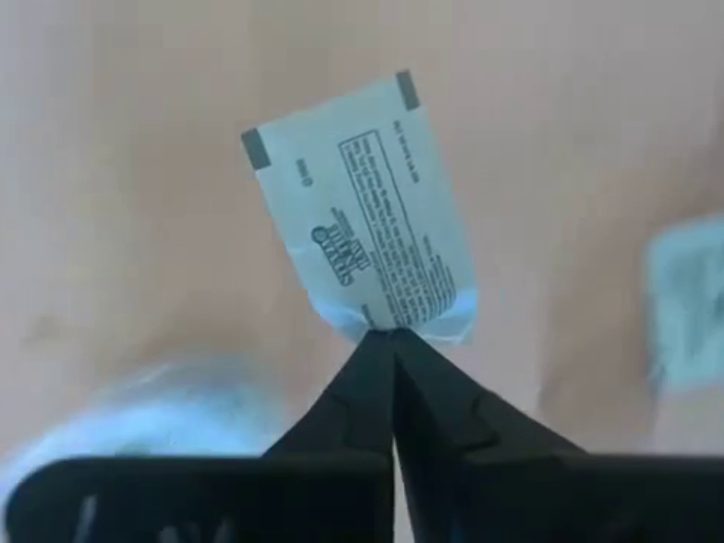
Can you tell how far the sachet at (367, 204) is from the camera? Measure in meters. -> 0.099 m
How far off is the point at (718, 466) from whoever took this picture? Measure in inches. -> 1.4 in
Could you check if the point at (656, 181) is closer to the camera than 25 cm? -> Yes
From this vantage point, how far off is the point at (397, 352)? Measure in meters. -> 0.087 m
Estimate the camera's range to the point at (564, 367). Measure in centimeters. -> 18.6 cm
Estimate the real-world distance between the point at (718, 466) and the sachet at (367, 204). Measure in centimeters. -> 7.3 cm
